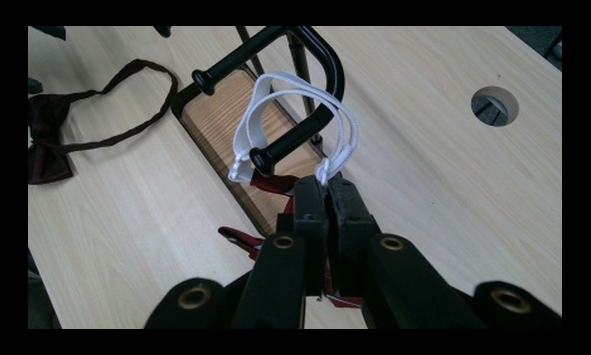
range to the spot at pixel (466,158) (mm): 294
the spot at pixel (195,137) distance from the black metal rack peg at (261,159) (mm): 254
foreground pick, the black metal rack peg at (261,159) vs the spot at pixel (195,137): black metal rack peg at (261,159)
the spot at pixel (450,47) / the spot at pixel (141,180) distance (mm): 400
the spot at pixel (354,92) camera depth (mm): 324
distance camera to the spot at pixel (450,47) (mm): 328
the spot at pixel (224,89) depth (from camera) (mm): 328
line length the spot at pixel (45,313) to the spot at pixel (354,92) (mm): 466
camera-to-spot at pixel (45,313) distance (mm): 340
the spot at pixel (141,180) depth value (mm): 319
